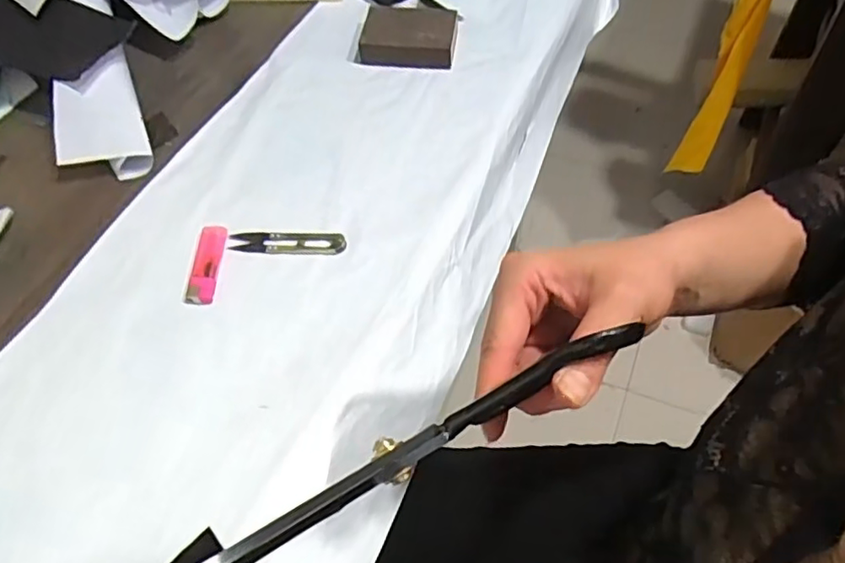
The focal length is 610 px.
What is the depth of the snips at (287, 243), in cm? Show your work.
Edge pixels: (228, 242), (347, 245)
Actual size: about 10.4 cm
Apparent size = sqrt((347 - 228)^2 + (245 - 242)^2) = 119 px
Depth = focal length * actual size / apparent size = 610 * 10.4 / 119 = 53.3 cm
